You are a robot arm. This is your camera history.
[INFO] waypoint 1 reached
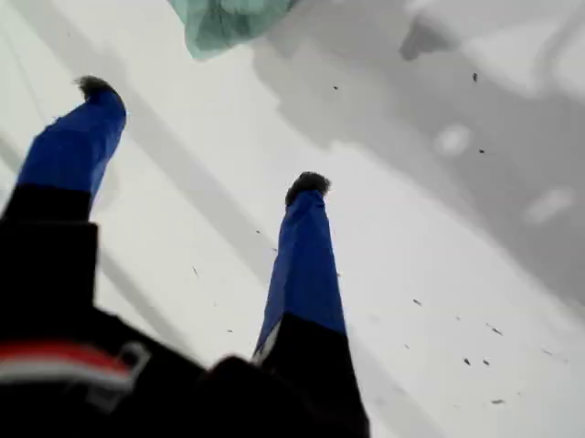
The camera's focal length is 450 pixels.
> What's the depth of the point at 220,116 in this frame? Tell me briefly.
Roughly 21.8 cm from the viewpoint.
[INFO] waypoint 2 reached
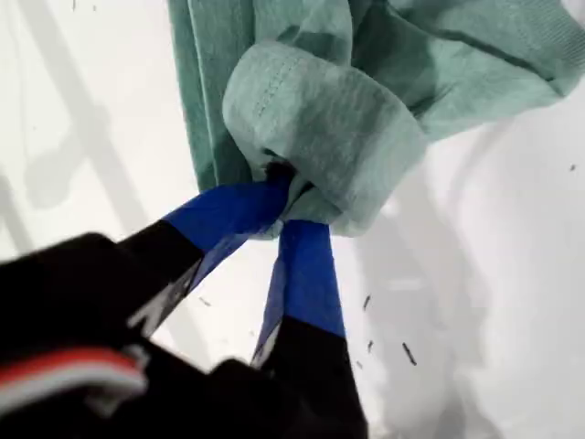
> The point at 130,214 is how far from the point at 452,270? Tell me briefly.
About 24.7 cm, straight-line.
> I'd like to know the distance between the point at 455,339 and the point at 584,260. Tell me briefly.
Just about 8.4 cm.
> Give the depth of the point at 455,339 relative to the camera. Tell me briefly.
Somewhere near 26.5 cm.
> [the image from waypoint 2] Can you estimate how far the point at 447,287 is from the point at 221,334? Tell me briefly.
The distance is about 19.0 cm.
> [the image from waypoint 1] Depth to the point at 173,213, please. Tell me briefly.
Roughly 28.2 cm from the viewpoint.
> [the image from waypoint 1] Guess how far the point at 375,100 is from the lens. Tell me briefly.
The camera is 17.2 cm from the point at 375,100.
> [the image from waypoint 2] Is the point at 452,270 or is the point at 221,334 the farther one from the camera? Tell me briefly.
Looks like the point at 221,334.
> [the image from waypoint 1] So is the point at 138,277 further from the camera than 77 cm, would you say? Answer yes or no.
no
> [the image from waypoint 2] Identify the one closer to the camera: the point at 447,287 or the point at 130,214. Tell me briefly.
Going with the point at 447,287.
